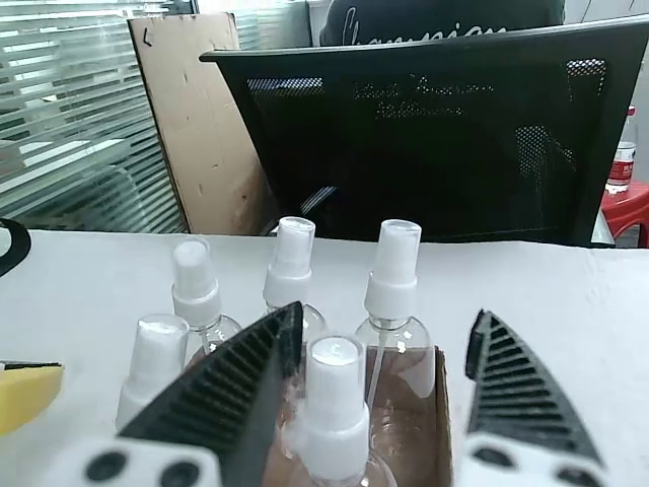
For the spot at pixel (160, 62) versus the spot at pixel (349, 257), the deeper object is the spot at pixel (160, 62).
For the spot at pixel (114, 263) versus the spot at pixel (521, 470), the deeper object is the spot at pixel (114, 263).
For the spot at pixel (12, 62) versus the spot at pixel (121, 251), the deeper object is the spot at pixel (12, 62).
